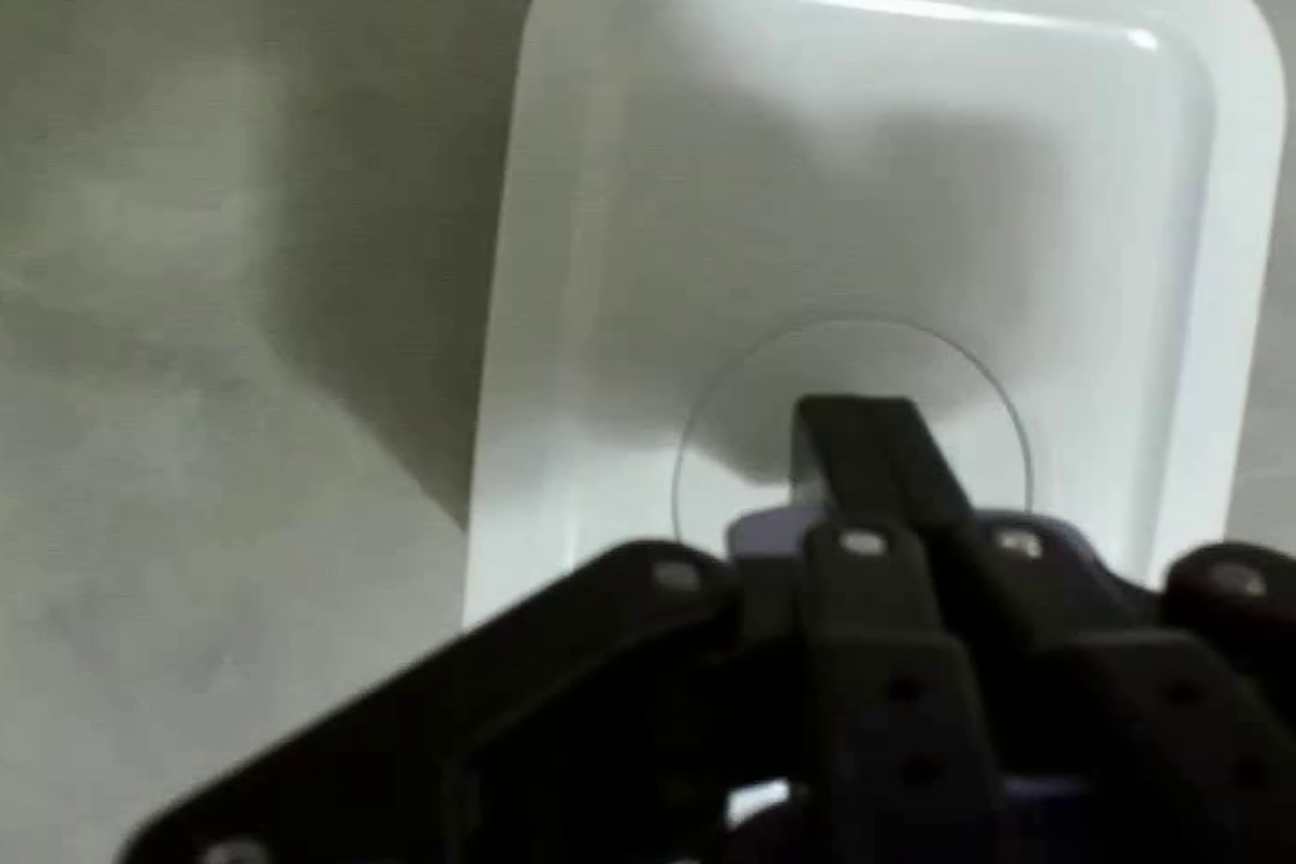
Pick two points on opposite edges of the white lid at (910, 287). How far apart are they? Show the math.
Real size: about 10.5 cm
Endpoints: (494, 243), (1257, 325)
Size in pixels = sqrt((1257 - 494)^2 + (325 - 243)^2) = 767 px
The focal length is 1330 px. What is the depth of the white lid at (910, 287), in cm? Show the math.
Distance = focal length * real size / size in pixels = 1330 * 10.5 / 767 = 18.2 cm
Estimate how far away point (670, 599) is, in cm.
11.6
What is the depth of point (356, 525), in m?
0.351
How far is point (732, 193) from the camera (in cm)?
17.7
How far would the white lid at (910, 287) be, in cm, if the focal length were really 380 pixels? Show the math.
Distance = focal length * real size / size in pixels = 380 * 10.5 / 767 = 5.2 cm
